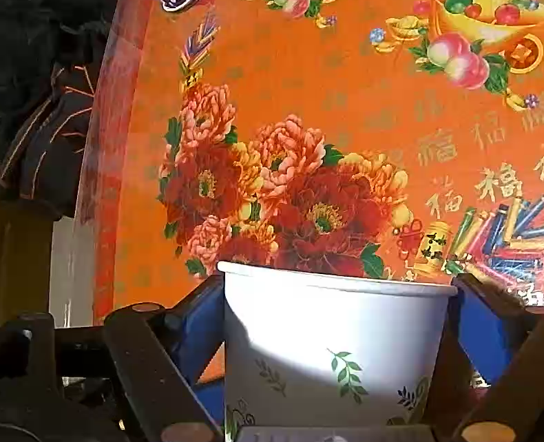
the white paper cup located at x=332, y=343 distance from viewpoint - 0.109 m
